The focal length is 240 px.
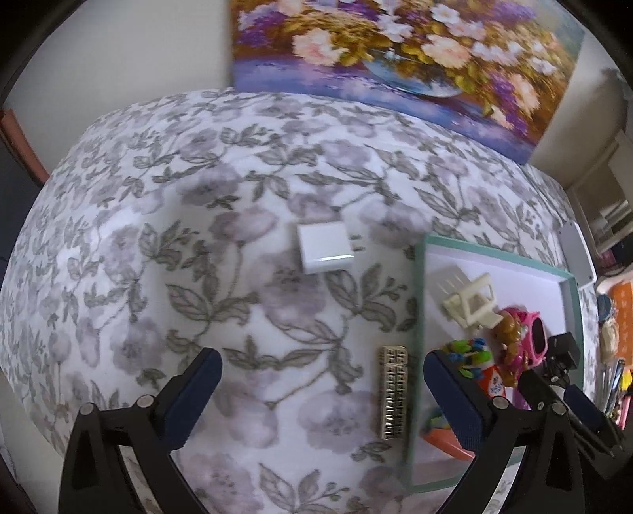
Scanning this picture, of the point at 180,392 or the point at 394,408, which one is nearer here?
the point at 180,392

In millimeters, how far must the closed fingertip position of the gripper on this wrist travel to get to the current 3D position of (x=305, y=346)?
71

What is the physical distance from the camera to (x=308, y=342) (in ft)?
0.650

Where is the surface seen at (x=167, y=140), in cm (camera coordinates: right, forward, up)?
(-24.2, 28.3, 21.7)

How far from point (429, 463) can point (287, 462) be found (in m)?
0.129

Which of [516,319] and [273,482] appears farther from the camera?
[516,319]

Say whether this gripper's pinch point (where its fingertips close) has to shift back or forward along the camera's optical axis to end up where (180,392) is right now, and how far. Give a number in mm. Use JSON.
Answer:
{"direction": "back", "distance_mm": 61}

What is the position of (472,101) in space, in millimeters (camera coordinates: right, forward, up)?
(257, 267, 298)

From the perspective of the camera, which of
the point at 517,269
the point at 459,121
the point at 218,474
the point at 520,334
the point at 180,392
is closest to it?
the point at 180,392

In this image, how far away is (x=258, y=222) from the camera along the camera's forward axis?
0.235 meters

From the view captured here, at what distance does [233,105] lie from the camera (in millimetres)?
316

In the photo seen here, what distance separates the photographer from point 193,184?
0.241 metres

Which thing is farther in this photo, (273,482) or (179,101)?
(179,101)

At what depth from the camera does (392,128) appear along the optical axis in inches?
12.16

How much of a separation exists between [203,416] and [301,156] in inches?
11.45

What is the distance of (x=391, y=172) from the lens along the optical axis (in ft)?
0.887

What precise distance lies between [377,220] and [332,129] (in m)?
0.163

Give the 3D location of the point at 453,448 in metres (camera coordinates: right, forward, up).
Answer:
(0.114, 0.146, -0.146)

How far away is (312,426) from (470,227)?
27.7cm

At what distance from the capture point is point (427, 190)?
0.267 meters

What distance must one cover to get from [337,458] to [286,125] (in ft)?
1.308

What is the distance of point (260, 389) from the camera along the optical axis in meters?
0.181

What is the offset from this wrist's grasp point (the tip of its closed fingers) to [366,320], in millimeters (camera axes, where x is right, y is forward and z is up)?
(41, 77, -2)

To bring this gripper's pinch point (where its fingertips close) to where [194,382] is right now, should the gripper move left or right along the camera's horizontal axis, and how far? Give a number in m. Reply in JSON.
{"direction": "left", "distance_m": 0.048}

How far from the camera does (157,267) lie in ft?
0.692

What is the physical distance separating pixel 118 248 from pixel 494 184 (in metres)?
0.524

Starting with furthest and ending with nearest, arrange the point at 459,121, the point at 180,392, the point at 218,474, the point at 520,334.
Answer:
the point at 459,121
the point at 520,334
the point at 218,474
the point at 180,392
